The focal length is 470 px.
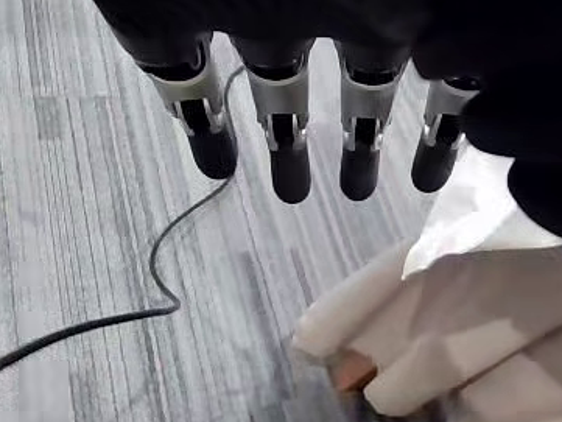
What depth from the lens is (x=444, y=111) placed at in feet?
0.440

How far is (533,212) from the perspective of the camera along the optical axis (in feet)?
0.205

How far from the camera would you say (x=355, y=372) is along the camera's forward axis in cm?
57.7

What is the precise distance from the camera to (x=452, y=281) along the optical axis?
34.6 cm

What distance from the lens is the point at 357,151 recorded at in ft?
0.552

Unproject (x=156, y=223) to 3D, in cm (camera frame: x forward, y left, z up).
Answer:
(67.3, 15.9, -1.9)

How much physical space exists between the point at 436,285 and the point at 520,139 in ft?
1.084

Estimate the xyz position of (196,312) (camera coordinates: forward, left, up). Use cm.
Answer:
(62.3, 10.3, -12.9)

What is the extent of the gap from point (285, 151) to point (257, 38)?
0.078 meters

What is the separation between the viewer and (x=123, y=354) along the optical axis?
589 mm

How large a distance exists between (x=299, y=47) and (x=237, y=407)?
534mm

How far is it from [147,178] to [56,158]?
0.109 meters

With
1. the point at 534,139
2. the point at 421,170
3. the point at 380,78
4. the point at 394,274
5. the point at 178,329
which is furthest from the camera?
the point at 178,329

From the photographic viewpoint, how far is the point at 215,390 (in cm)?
58.1

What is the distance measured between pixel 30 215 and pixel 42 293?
103mm

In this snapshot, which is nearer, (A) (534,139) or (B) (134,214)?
(A) (534,139)

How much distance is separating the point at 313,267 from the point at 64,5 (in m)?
0.547

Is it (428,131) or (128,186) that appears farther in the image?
(128,186)

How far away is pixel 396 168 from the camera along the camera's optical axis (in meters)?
0.789

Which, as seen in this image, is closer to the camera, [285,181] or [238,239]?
[285,181]

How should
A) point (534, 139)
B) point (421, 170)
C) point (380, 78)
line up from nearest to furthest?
point (534, 139)
point (380, 78)
point (421, 170)

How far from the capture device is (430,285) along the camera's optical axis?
37.3 centimetres

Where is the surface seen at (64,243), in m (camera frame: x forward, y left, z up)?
(0.642, 0.256, -0.043)
